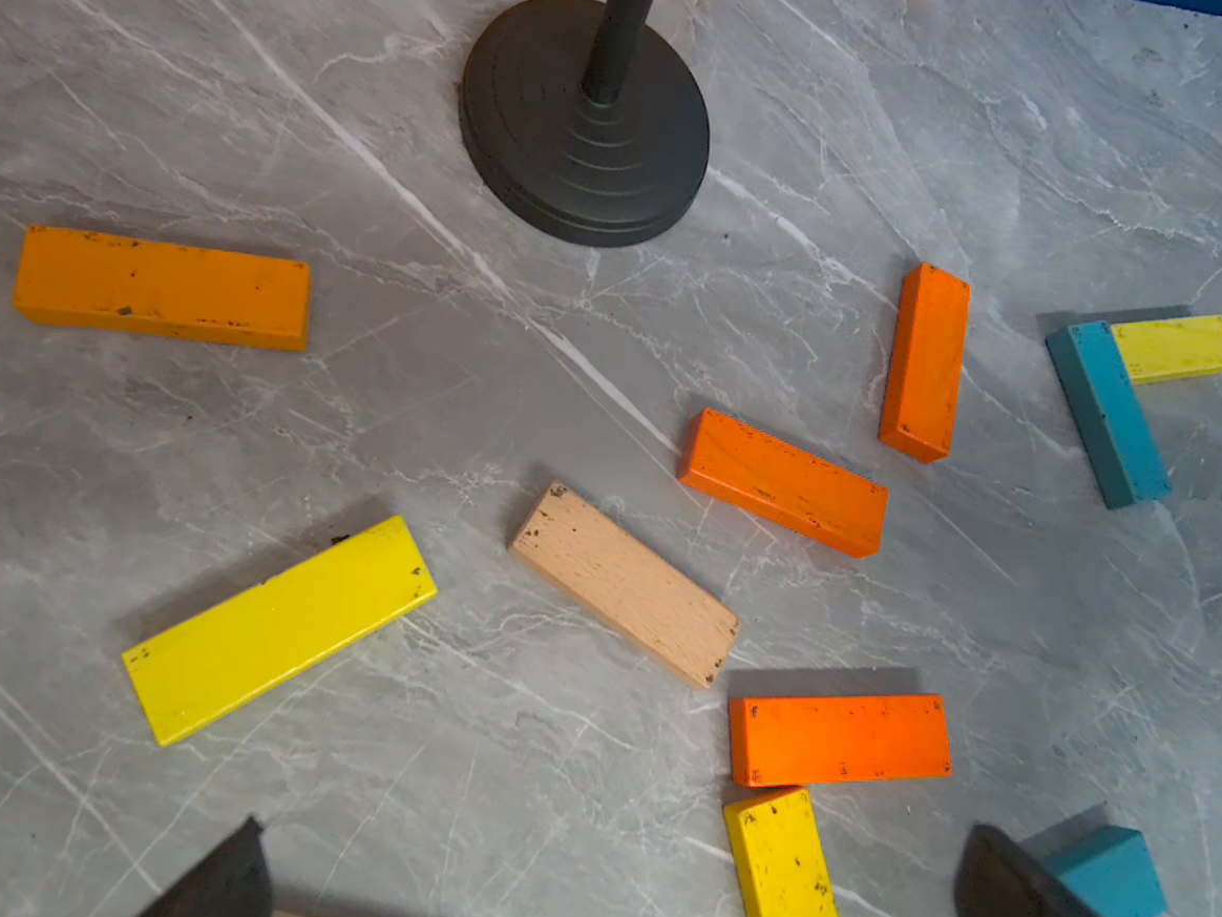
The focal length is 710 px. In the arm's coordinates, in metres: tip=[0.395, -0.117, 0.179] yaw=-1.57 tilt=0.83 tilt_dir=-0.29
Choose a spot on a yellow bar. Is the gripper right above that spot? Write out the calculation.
Yellow bar: at (316, 607)
Spot straight below the gripper: (482, 774)
Gap right in the picture ≈ -0.058 m
Gap up in the picture ≈ 0.049 m
Picture right, in the arm's axes = (cos(yaw), sin(yaw)) = (cos(-1.57), sin(-1.57)) = (0.001, -1.000)
Picture up, in the arm's axes = (-sin(yaw), cos(yaw)) = (1.000, 0.001)
Move = gap right × picture right + gap up × picture up = -0.058 × (0.001, -1.000) + 0.049 × (1.000, 0.001) = (0.049, 0.058) m
Target = tip + move = (0.395, -0.117) + (0.049, 0.058) = (0.444, -0.059) m
Distance to move = √(0.049² + 0.058²) = 0.076 m
Lined up (within 0.02 m)? 0.076 ≥ 0.02, so no
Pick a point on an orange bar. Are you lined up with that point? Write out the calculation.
Orange bar: at (918, 423)
Spot straight below the gripper: (482, 774)
Gap right in the picture ≈ 0.186 m
Gap up in the picture ≈ 0.135 m
Picture right, in the arm's axes = (cos(yaw), sin(yaw)) = (cos(-1.57), sin(-1.57)) = (0.001, -1.000)
Picture up, in the arm's axes = (-sin(yaw), cos(yaw)) = (1.000, 0.001)
Move = gap right × picture right + gap up × picture up = 0.186 × (0.001, -1.000) + 0.135 × (1.000, 0.001) = (0.135, -0.186) m
Target = tip + move = (0.395, -0.117) + (0.135, -0.186) = (0.530, -0.303) m
Distance to move = √(0.135² + (-0.186)²) = 0.230 m
Lined up (within 0.02 m)? 0.230 ≥ 0.02, so no
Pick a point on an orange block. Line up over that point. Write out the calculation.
Orange block: at (742, 467)
Spot straight below the gripper: (482, 774)
Gap right in the picture ≈ 0.097 m
Gap up in the picture ≈ 0.107 m
Picture right, in the arm's axes = (cos(yaw), sin(yaw)) = (cos(-1.57), sin(-1.57)) = (0.001, -1.000)
Picture up, in the arm's axes = (-sin(yaw), cos(yaw)) = (1.000, 0.001)
Move = gap right × picture right + gap up × picture up = 0.097 × (0.001, -1.000) + 0.107 × (1.000, 0.001) = (0.107, -0.097) m
Target = tip + move = (0.395, -0.117) + (0.107, -0.097) = (0.502, -0.214) m
Distance to move = √(0.107² + (-0.097)²) = 0.144 m
Lined up before the move (within 0.02 m)? 0.144 ≥ 0.02, so no
